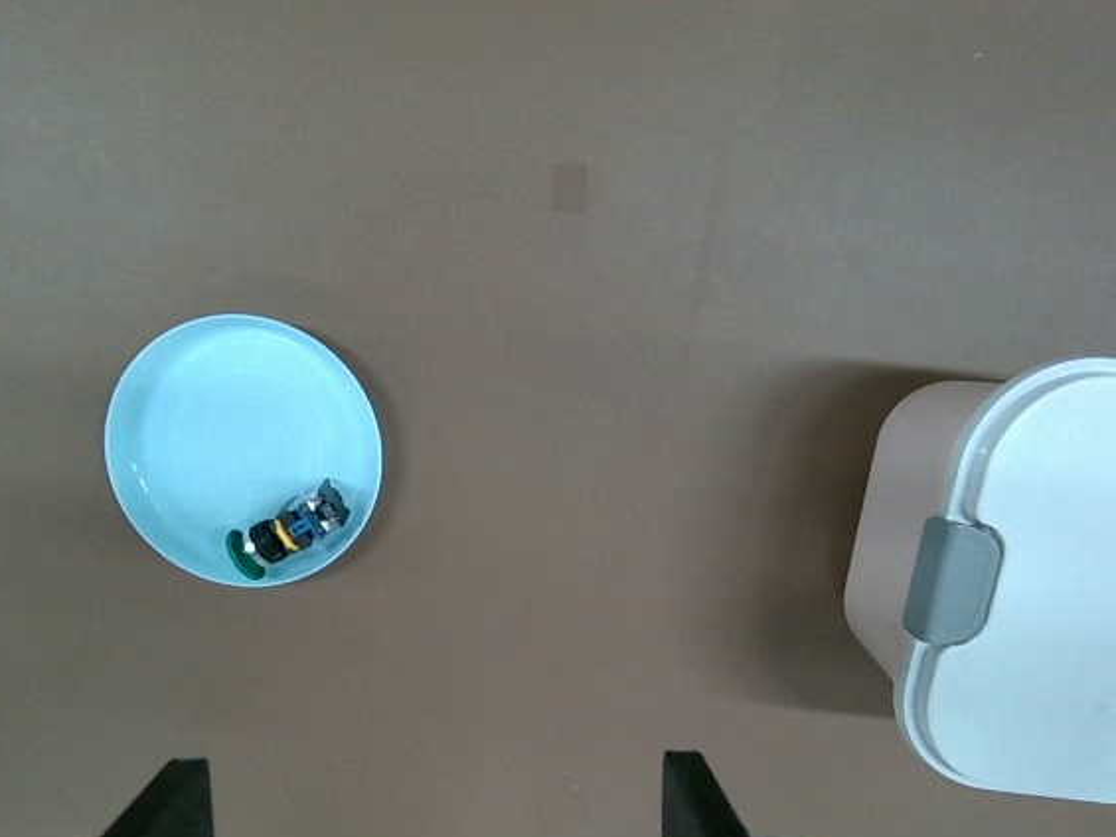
(1) Is a leftward sweep from the image centre the one that risks meeting the switch?
Solution: yes
(2) Assuming the lens faces north, is the switch west or east of the grey latch?
Solution: west
(3) Moving the grey latch away from the photo's centre by pushing: which side is the pusher on, left or right?
Solution: left
(4) If something struck the plate at pixel column 210, row 421 on its right as seen in the photo, would the plate at pixel column 210, row 421 move toward the middle or the edge of the frame?
Solution: the edge
